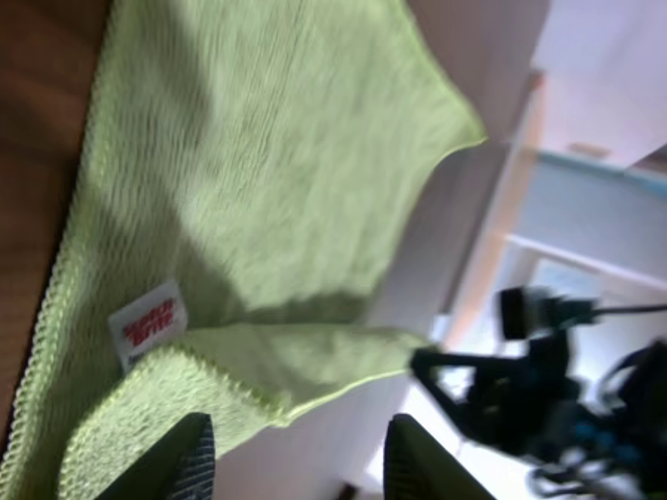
To be in the horizontal centre of the wrist-camera image, the small white tag would need to be nudged to the right.
from the camera's view, the cloth at pixel (280, 117) is, relative to the small white tag, on the right.
For the small white tag versus the cloth at pixel (280, 117) in the camera frame, the vertical direction is down.
